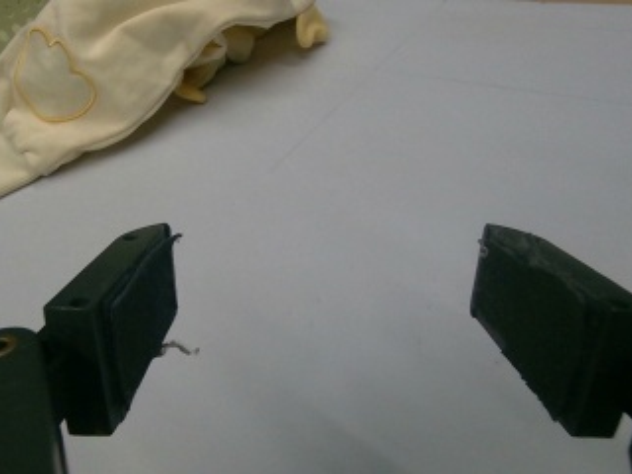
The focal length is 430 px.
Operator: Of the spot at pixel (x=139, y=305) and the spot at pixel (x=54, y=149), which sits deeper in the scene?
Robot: the spot at pixel (x=54, y=149)
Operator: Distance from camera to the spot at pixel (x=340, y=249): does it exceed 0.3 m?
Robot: no
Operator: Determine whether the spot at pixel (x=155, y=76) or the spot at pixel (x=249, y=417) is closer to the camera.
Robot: the spot at pixel (x=249, y=417)
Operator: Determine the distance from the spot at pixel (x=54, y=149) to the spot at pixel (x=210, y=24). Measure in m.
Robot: around 0.128 m
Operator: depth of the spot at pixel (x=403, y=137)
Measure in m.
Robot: around 0.261 m
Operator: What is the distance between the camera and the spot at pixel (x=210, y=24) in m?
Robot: around 0.270 m
